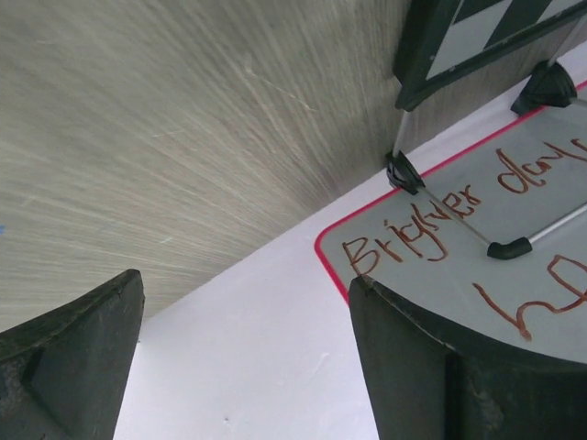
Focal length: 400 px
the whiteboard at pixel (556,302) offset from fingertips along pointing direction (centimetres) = 2.7
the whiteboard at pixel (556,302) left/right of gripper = right
